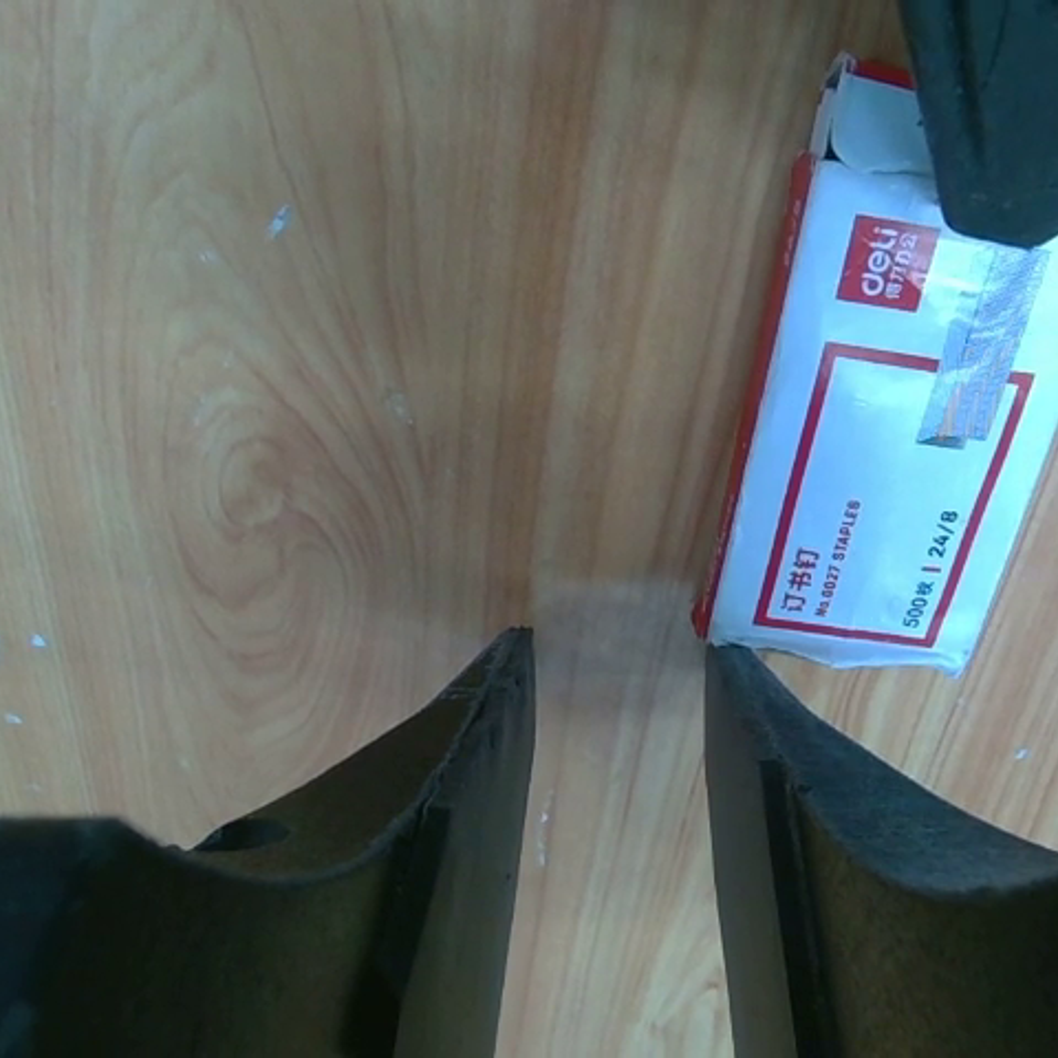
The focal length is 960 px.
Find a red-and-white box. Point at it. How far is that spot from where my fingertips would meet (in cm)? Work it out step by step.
Where the fingertips would meet: pixel (616, 650), depth ≈ 14.9 cm
Red-and-white box: pixel (929, 329), depth ≈ 11.4 cm
Ahead = object depth − fingertip depth = 11.4 − 14.9 = -3.5 cm
Right of the fingertips ≈ 3.8 cm
Down from the fingertips ≈ -4.3 cm
Straight-line distance = √(ahead² + right² + down²) = √((-3.5)² + 3.8² + (-4.3)²) = 6.7 cm
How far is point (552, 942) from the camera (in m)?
0.185
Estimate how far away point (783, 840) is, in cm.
7.9
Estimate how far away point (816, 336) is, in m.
0.115
